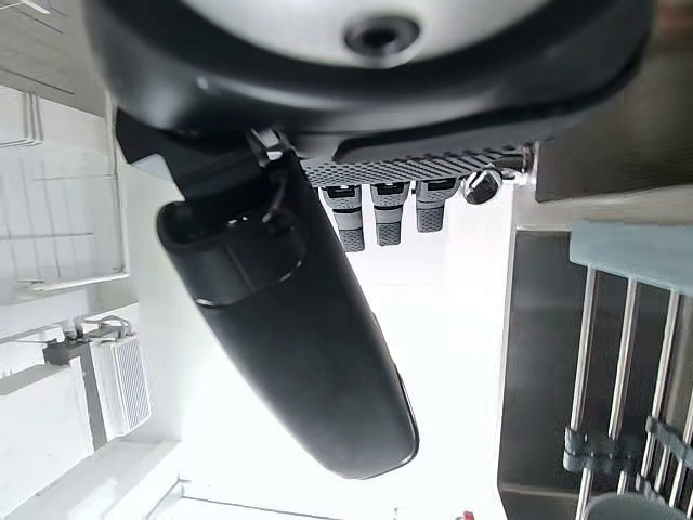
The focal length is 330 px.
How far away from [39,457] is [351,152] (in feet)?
6.257

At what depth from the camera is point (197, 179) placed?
0.182 ft

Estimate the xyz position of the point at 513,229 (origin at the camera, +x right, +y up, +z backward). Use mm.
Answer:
(209, 50, -403)

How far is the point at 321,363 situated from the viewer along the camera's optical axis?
0.229 ft

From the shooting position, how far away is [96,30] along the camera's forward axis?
0.041 meters

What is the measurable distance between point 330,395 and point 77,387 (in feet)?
6.107

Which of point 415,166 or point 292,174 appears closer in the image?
point 292,174

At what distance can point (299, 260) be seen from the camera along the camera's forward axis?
0.061 meters

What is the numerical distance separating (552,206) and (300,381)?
1.201 ft

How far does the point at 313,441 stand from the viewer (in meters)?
0.081

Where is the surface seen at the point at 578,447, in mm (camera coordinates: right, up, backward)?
(204, -155, -282)

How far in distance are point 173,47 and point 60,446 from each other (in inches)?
76.11

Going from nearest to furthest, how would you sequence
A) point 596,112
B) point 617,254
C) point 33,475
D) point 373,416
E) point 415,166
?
point 596,112, point 373,416, point 415,166, point 617,254, point 33,475

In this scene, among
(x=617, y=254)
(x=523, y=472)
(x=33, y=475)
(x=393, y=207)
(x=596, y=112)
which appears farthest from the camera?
(x=33, y=475)

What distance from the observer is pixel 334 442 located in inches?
3.17

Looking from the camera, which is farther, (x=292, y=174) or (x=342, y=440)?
(x=342, y=440)

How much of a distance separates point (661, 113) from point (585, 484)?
0.352 m

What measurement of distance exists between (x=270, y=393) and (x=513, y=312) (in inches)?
16.23

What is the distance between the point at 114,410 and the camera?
155.3 cm

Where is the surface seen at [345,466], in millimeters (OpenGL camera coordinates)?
(0, -52, -86)

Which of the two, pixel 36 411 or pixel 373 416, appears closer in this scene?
pixel 373 416

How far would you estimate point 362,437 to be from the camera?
81 mm

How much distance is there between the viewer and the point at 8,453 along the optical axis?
1197mm
